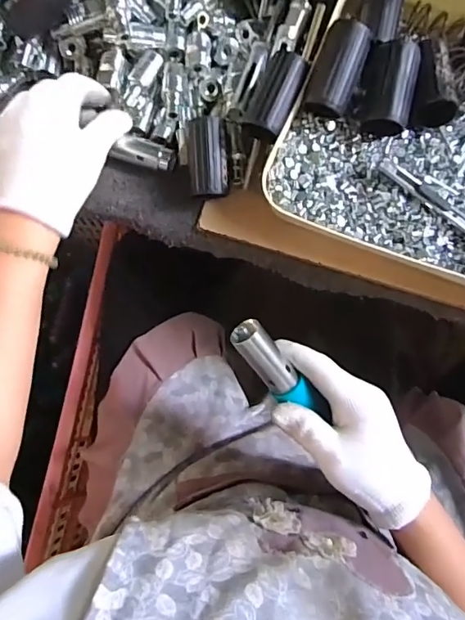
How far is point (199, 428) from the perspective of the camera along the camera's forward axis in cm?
51.9

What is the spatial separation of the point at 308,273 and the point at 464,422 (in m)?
0.258

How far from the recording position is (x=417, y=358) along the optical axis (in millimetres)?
921

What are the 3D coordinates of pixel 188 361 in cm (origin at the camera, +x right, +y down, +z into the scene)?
(-5.2, 6.0, 55.5)

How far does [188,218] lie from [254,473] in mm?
242

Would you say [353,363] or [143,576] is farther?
[353,363]

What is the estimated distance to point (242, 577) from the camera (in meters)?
0.263

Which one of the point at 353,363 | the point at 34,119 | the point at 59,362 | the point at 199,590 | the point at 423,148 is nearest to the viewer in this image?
the point at 199,590

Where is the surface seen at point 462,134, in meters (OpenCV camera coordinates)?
(0.185, -0.141, 0.379)

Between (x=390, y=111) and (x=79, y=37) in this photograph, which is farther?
(x=79, y=37)

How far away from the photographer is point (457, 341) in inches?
34.17

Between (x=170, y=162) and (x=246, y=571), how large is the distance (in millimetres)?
327

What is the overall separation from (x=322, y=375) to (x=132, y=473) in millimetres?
253

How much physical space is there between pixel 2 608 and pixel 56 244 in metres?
0.236

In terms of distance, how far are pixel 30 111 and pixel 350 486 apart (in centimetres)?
35.2

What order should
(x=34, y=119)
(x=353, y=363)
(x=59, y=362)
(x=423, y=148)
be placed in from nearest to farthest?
(x=34, y=119) < (x=423, y=148) < (x=59, y=362) < (x=353, y=363)

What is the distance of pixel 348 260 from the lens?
1.340 feet

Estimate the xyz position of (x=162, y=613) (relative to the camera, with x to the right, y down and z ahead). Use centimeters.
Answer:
(-3.5, 15.4, 23.8)

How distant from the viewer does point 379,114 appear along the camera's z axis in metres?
0.354

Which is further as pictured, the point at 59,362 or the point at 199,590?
the point at 59,362

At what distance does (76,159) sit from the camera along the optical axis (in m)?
0.369

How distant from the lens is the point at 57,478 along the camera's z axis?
0.576 meters

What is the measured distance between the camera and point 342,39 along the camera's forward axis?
346 millimetres
